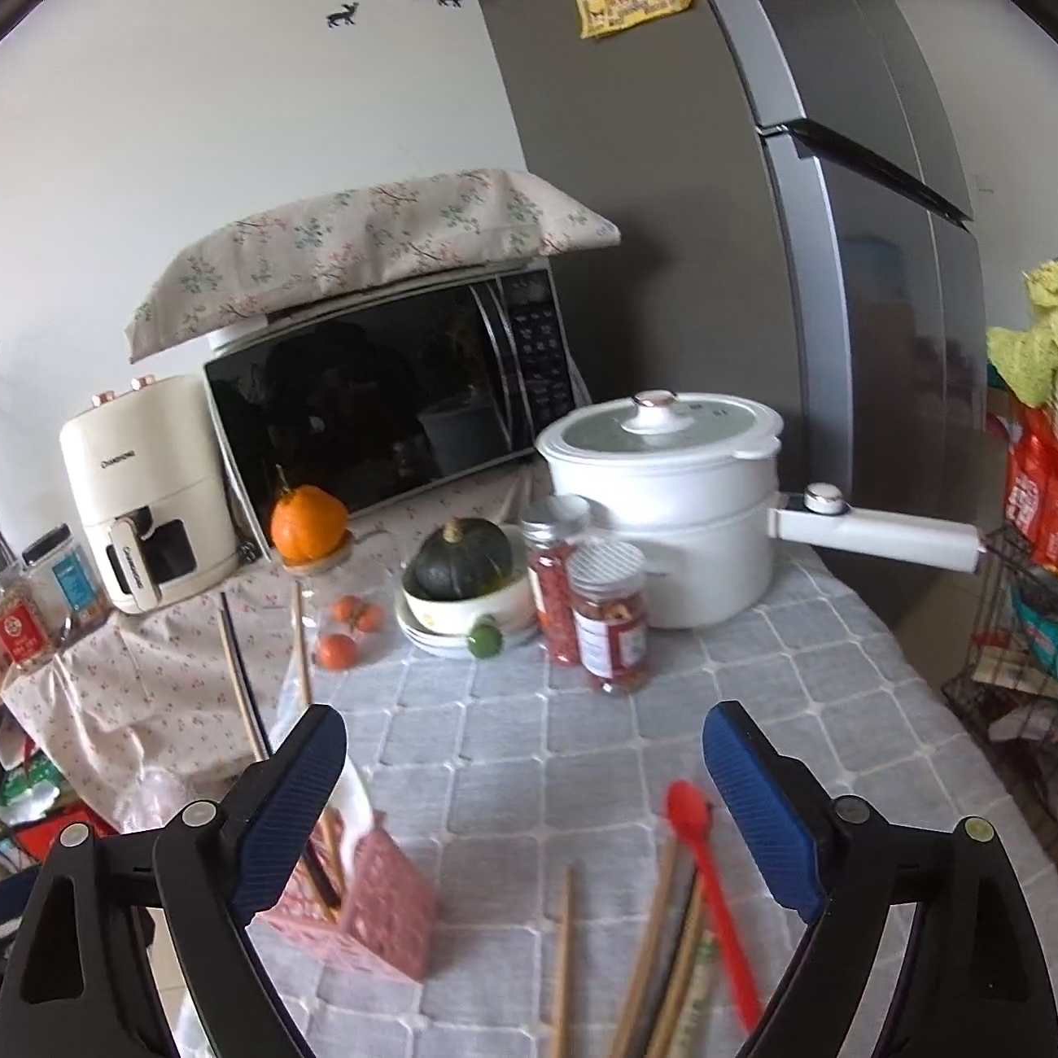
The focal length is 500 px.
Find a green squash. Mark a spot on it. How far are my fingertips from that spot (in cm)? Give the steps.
Where the fingertips would meet: pixel (531, 711), depth ≈ 12.9 cm
Green squash: pixel (466, 560), depth ≈ 47.1 cm
Ahead = object depth − fingertip depth = 47.1 − 12.9 = 34.2 cm
Right of the fingertips ≈ -5.8 cm
Down from the fingertips ≈ -4.8 cm
Straight-line distance = √(ahead² + right² + down²) = √(34.2² + (-5.8)² + (-4.8)²) = 35.0 cm
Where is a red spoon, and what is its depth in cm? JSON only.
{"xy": [688, 810], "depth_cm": 28.8}
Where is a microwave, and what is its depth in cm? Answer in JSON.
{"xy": [385, 395], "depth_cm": 54.7}
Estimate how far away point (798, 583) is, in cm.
47.0
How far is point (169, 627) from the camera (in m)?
0.542
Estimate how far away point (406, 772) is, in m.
0.374
